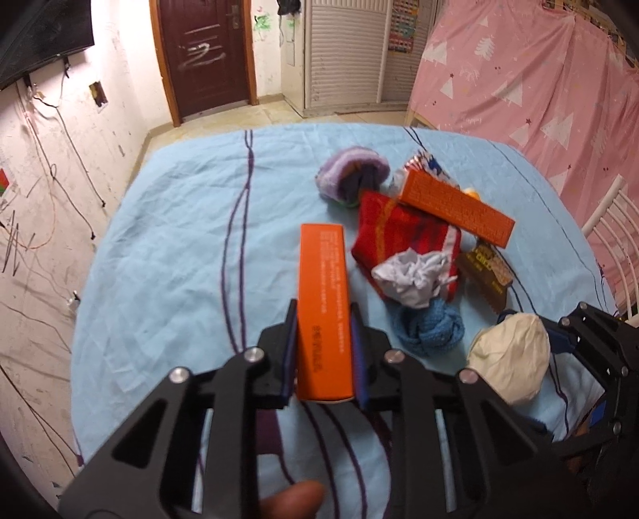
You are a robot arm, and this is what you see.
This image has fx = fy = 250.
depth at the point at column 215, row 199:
7.6 inches
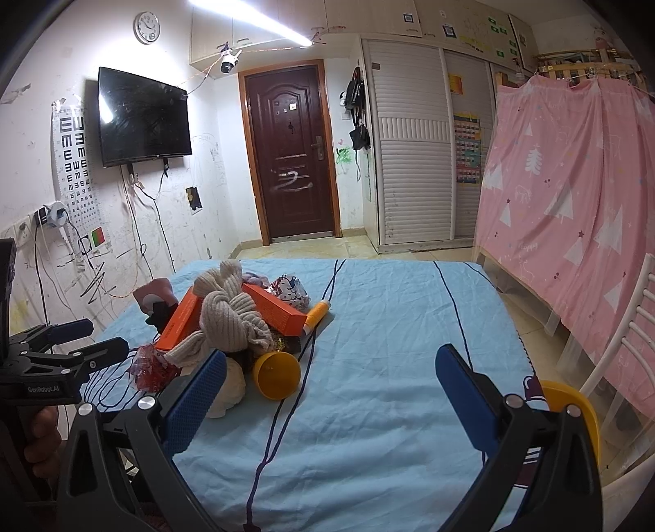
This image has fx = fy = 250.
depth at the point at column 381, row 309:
12.0 inches
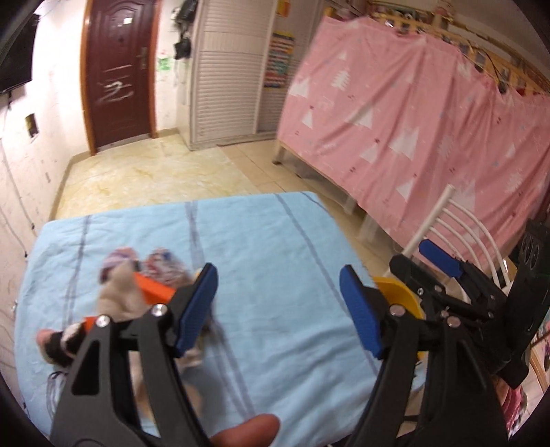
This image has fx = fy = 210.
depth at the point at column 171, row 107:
80.0 inches
